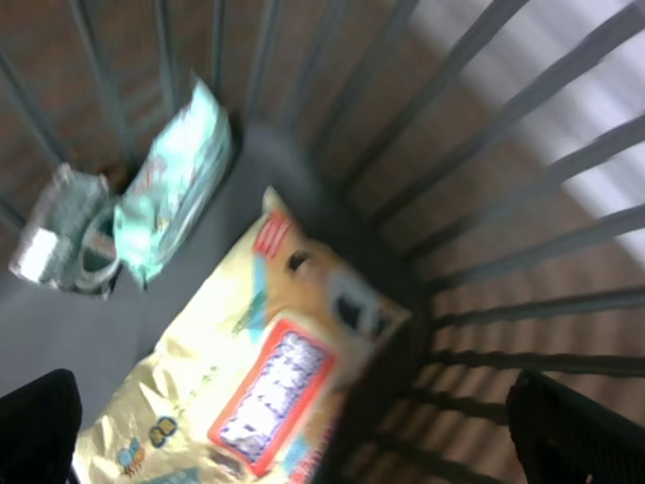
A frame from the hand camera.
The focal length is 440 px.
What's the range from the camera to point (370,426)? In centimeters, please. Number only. 28.4
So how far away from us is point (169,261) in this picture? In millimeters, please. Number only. 281
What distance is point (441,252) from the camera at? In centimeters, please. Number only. 29.2
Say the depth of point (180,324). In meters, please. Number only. 0.269
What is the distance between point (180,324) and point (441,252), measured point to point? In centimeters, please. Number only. 17.4
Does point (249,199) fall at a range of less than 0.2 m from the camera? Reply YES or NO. NO
